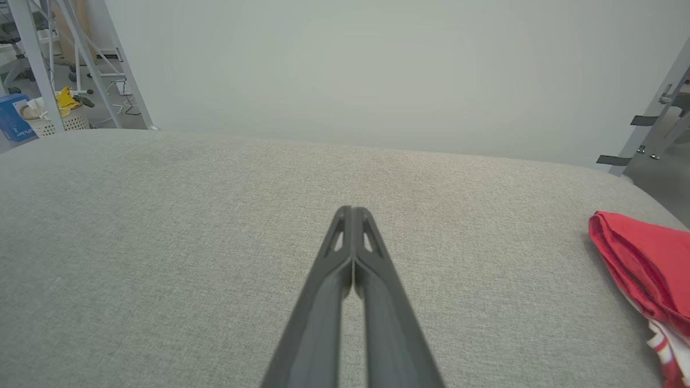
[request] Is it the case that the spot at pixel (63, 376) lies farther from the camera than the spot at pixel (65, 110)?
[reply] Nope.
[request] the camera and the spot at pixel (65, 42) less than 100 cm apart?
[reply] Nope.
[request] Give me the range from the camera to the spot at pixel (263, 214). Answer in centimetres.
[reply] 30.4 cm.
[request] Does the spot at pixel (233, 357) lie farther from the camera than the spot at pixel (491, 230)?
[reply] Nope.
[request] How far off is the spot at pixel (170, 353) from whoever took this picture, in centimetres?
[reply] 19.7 cm.
